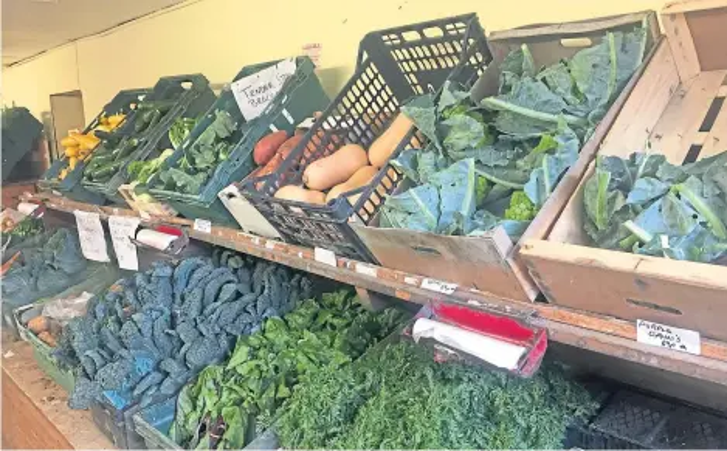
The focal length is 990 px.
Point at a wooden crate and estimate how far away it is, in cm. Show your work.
Location: (498, 247)
Endpoints: (442, 278), (609, 17)
Apparent size = sqrt((609 - 442)^2 + (278 - 17)^2) = 310 px
Actual size ≈ 52.5 cm
Distance = focal length * actual size / apparent size = 990 * 52.5 / 310 = 167.7 cm
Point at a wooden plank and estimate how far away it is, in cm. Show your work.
Location: (450, 258)
Endpoints: (355, 231), (534, 284)
Apparent size = sqrt((534 - 355)^2 + (284 - 231)^2) = 187 px
Actual size ≈ 31.2 cm
Distance = focal length * actual size / apparent size = 990 * 31.2 / 187 = 165.2 cm
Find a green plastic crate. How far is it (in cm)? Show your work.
Location: (245, 137)
Endpoints: (175, 210), (313, 65)
Apparent size = sqrt((313 - 175)^2 + (210 - 65)^2) = 200 px
Actual size ≈ 50.1 cm
Distance = focal length * actual size / apparent size = 990 * 50.1 / 200 = 248.0 cm
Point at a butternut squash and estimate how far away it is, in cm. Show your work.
Location: (335, 168)
Endpoints: (304, 182), (365, 152)
Apparent size = sqrt((365 - 304)^2 + (182 - 152)^2) = 68 px
Actual size ≈ 14.3 cm
Distance = focal length * actual size / apparent size = 990 * 14.3 / 68 = 208.2 cm
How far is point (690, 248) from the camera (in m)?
1.457
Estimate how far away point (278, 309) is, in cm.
245.3
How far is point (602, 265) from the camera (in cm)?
145.2
